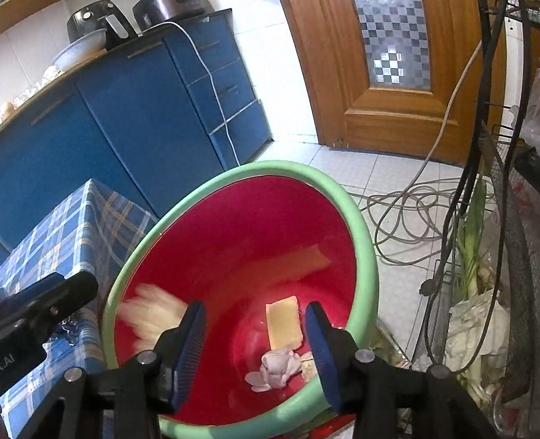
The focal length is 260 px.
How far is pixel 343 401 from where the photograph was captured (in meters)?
0.059

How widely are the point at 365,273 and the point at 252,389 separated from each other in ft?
0.939

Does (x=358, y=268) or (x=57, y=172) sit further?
(x=57, y=172)

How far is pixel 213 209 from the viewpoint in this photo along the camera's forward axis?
11.35 inches

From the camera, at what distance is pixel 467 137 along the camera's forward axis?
795 mm

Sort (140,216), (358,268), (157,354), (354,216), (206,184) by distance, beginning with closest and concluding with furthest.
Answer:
(157,354), (358,268), (354,216), (206,184), (140,216)

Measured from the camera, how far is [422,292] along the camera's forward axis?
61.9cm

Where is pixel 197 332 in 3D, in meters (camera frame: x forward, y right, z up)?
(0.097, -0.030, -0.046)

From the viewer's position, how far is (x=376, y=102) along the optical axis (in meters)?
0.927

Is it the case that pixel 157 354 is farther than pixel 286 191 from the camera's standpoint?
No

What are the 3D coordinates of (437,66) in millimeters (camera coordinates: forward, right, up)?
(685, 619, 575)

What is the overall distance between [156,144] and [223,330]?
0.739 meters

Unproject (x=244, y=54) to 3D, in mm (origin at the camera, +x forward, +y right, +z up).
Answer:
(1084, -112, 811)

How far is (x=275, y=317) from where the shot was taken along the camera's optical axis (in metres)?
0.389

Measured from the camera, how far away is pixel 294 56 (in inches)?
39.44

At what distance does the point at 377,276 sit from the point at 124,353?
0.218 metres

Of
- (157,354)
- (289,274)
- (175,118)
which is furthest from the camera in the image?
(175,118)

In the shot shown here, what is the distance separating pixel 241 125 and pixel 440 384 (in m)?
1.259

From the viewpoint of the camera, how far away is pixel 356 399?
0.194 ft

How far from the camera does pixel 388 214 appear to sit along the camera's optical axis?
865mm

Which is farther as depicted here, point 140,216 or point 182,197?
point 182,197

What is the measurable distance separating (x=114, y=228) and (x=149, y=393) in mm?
432

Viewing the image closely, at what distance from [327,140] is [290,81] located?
0.337 m
